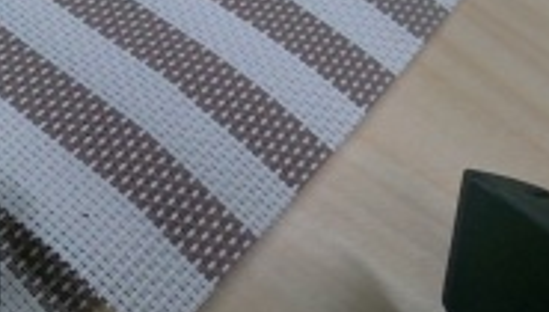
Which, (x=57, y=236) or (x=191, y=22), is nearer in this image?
(x=57, y=236)

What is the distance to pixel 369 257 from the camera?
0.121 meters

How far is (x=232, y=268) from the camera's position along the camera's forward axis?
11.3 cm

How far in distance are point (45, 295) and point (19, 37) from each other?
0.051 metres

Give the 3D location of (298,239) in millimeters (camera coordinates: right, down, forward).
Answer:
(4, 15, 118)

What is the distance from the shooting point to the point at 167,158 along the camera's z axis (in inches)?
4.63

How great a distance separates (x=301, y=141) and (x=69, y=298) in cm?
5.2

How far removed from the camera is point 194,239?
4.44 inches

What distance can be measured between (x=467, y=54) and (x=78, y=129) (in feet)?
0.273

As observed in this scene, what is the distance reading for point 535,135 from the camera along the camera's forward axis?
5.55 inches

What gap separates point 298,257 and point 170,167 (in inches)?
1.09

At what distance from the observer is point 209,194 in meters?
0.117

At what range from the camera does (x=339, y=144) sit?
0.128 metres

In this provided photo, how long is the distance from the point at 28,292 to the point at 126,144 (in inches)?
1.26

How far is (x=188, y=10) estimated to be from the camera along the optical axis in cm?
13.2

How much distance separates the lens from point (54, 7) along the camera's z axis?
12.4 centimetres

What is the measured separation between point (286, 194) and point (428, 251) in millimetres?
28

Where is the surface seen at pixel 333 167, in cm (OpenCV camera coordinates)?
(1.1, 0.2, 12.6)

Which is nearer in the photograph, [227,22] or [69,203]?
[69,203]

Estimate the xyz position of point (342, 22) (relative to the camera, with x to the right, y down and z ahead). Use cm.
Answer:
(1.4, -2.8, 14.0)

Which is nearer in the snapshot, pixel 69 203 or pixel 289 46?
pixel 69 203
